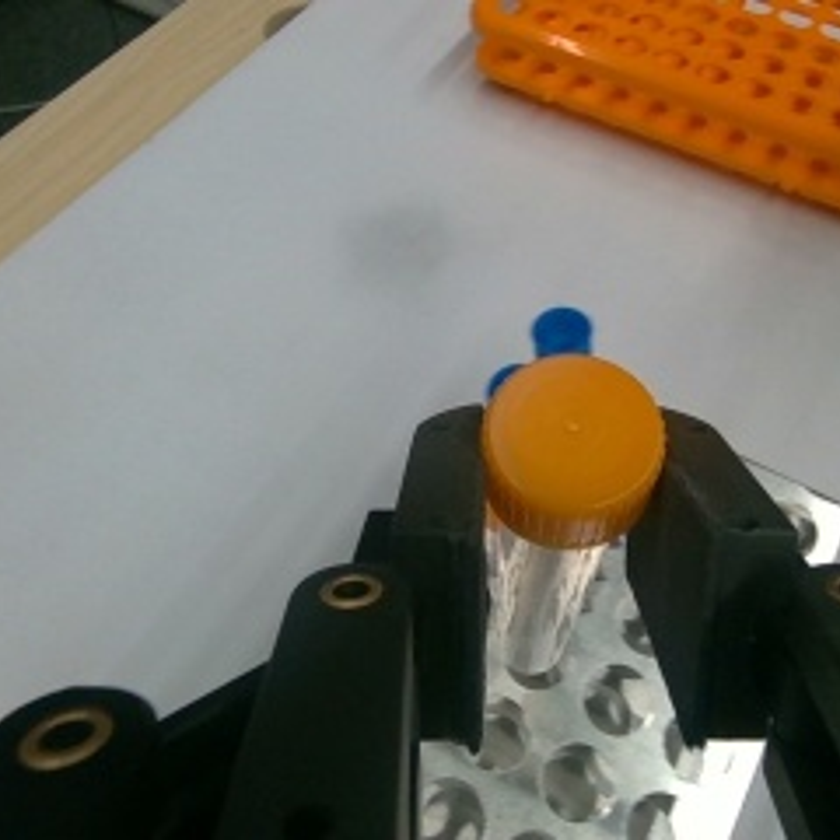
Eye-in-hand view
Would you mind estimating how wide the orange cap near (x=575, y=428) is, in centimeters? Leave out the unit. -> 2.2
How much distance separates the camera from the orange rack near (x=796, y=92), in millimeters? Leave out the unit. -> 367
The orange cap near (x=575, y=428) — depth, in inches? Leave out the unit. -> 3.8
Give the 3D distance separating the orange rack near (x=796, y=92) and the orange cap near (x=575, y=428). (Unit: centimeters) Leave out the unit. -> 34.4
